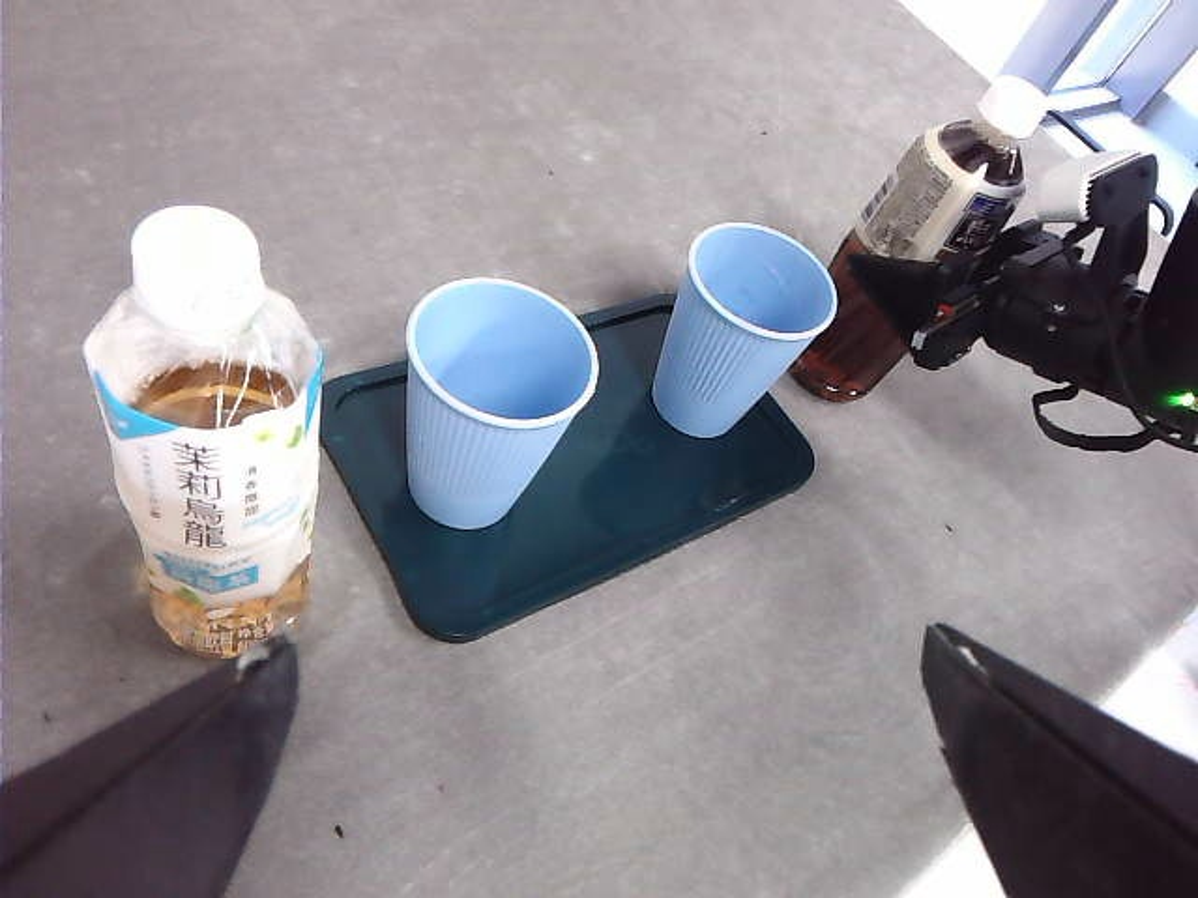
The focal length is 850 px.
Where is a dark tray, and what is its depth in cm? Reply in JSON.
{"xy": [629, 487], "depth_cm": 48.1}
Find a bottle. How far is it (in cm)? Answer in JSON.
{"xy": [206, 365], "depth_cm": 23.9}
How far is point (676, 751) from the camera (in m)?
0.406
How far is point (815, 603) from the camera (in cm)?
47.8
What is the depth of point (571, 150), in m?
0.655
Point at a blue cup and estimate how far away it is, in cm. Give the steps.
Location: (755, 300)
Edge pixels: (653, 397), (796, 244)
Apparent size = sqrt((796 - 653)**2 + (397 - 244)**2) = 209 px
Real size ~ 12.0 cm
Depth = focal length * real size / apparent size = 850 * 12.0 / 209 = 48.8 cm
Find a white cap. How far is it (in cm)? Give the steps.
Location: (197, 266)
Edge pixels: (198, 206), (198, 335)
Apparent size = 335 - 206 = 129 px
Real size ~ 3.4 cm
Depth = focal length * real size / apparent size = 850 * 3.4 / 129 = 22.4 cm
